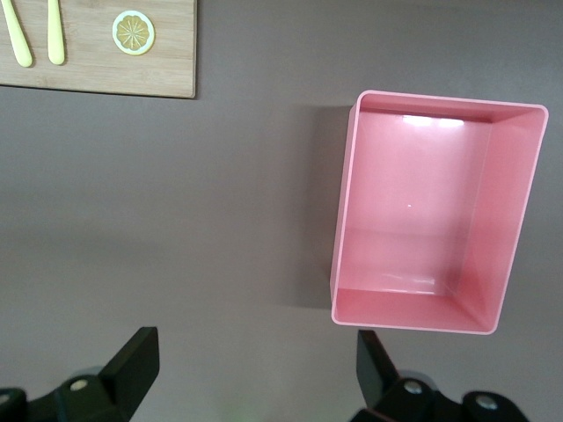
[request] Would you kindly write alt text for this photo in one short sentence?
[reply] An empty pink container sits on a grey surface near a wooden board, with black gripper fingers at the bottom edge.
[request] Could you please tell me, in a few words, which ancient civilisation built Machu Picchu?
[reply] The Inca civilisation
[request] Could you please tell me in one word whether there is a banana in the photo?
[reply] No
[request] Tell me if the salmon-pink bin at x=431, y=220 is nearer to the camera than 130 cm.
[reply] yes
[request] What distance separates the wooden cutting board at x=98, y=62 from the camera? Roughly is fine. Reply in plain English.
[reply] I'd say 49 cm.
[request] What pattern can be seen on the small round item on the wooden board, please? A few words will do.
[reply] Citrus slice segments
